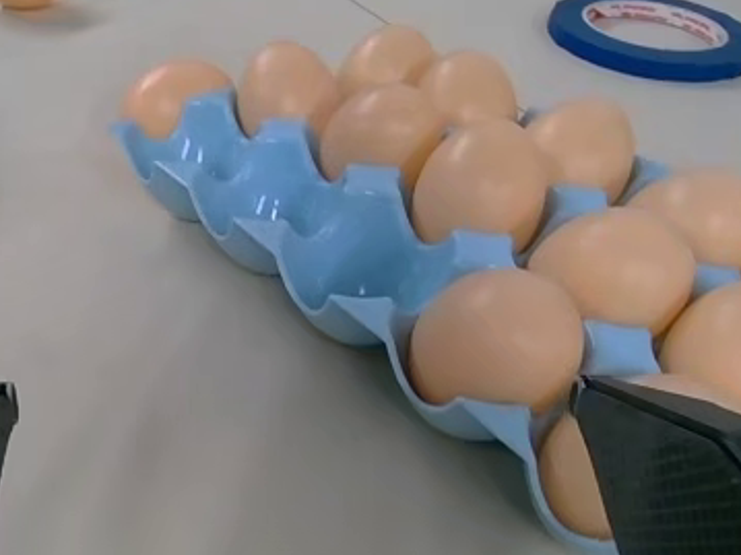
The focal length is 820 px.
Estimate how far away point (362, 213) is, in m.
0.254
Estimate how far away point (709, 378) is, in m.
0.202
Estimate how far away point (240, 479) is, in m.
0.219
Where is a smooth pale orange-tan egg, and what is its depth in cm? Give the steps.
Location: (500, 339)
Opposite edges: (414, 332), (583, 342)
Size in pixels = sqrt((583 - 414)**2 + (342 - 332)**2) = 169 px
Physical size ~ 4.1 cm
Depth = focal length * physical size / size in pixels = 820 * 4.1 / 169 = 19.9 cm
